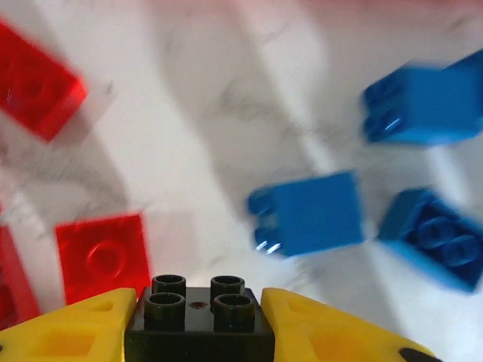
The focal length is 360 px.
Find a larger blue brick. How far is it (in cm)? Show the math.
Pixel: (421, 229)
Opposite edges: (418, 267), (457, 212)
Apparent span = √((457 - 418)² + (267 - 212)²) = 67 px
Real span ≈ 3.2 cm
Distance = focal length × real span / apparent span = 360 × 3.2 / 67 = 17.2 cm
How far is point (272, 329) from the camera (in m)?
0.07
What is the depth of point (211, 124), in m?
0.18
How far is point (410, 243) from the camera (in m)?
0.17
